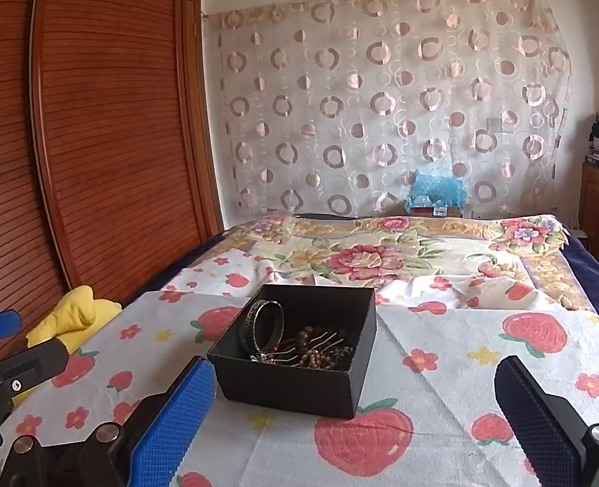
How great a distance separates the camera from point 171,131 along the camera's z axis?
1.27 meters

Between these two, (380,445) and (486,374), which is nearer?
(380,445)

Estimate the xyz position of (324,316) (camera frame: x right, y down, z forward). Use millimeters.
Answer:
(26, 78, 365)

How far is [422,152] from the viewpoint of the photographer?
1982 millimetres

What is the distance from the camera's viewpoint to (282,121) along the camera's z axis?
217.6cm

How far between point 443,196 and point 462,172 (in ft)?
0.67

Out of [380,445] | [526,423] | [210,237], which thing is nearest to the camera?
[526,423]

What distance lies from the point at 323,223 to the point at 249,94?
1.20 m

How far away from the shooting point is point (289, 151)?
2235 mm

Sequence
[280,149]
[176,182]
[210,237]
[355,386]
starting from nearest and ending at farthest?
[355,386] < [176,182] < [210,237] < [280,149]

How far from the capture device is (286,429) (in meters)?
0.26

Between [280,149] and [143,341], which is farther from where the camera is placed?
[280,149]

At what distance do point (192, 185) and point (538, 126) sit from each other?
191.5 centimetres

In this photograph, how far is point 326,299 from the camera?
0.36m

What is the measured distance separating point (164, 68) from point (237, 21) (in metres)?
1.18

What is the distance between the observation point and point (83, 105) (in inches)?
33.61

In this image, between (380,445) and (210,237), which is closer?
(380,445)

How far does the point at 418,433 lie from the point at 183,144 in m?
1.38

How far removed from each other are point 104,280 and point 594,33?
2.79m

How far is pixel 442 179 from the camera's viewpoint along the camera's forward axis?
6.436 feet

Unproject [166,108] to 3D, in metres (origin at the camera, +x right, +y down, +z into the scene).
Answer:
(-0.541, -0.532, 1.228)

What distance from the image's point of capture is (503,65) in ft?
5.17

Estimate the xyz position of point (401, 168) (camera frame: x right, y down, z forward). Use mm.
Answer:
(624, -471, 2052)
